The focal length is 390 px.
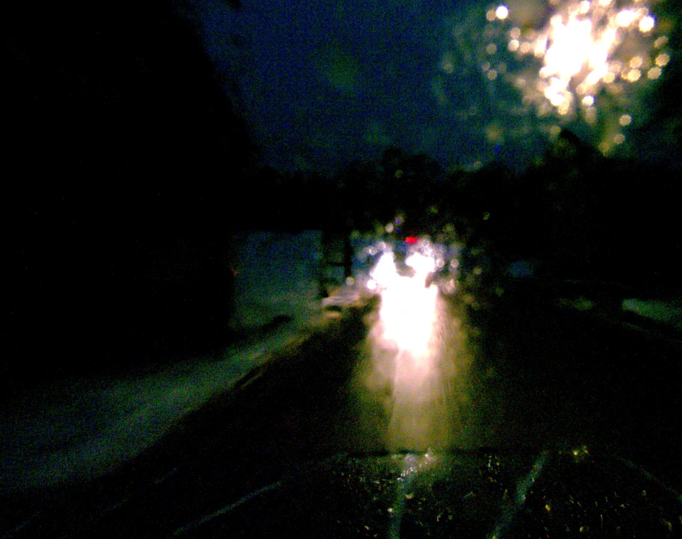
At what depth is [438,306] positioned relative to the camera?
34.3 feet

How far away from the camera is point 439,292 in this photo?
535 inches

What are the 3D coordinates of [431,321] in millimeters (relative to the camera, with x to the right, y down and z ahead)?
(1987, 1148, 8463)

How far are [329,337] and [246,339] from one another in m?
1.78

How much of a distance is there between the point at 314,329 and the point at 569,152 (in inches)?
914

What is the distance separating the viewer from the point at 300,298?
13.7 m

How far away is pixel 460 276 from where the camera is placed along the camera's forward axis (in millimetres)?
20320

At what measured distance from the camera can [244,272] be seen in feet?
61.3

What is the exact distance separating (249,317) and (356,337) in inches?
147

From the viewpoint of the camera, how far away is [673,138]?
634 centimetres

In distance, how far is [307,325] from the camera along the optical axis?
9023 mm

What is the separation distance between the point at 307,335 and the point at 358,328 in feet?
4.02

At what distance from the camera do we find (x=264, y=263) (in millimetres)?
22420

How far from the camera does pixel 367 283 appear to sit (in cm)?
1790

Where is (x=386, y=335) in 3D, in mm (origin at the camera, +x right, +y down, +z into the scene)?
(899, 1316, 7853)

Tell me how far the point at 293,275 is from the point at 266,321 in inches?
364

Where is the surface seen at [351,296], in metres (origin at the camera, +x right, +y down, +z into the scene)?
(0.39, 0.94, 14.06)
